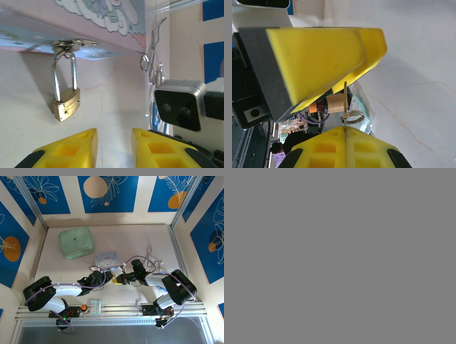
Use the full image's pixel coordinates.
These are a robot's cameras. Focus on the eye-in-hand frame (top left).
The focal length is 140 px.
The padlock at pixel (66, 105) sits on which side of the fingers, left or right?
I'm going with left.
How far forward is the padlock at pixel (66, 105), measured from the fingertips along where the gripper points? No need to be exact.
Estimated 0.04 meters.
